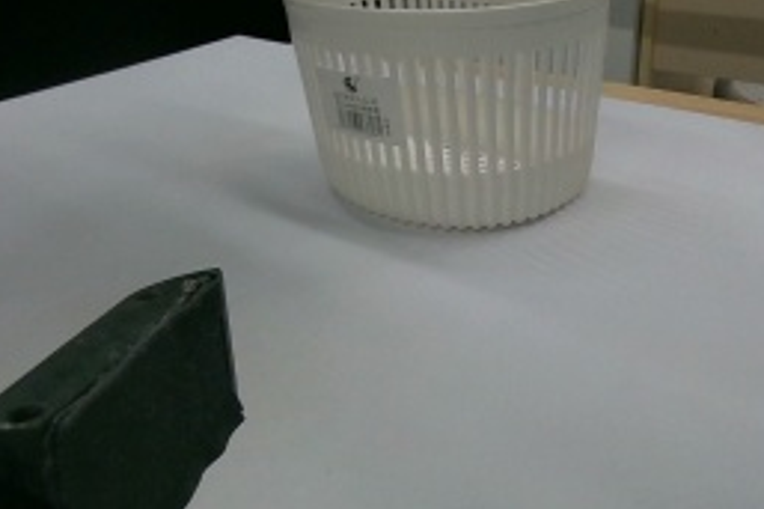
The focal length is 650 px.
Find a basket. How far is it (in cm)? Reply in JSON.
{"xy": [447, 52], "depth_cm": 25.6}
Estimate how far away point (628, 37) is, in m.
1.47
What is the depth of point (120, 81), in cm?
55.3
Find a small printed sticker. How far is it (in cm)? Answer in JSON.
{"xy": [361, 96], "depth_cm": 27.9}
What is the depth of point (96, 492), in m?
0.07
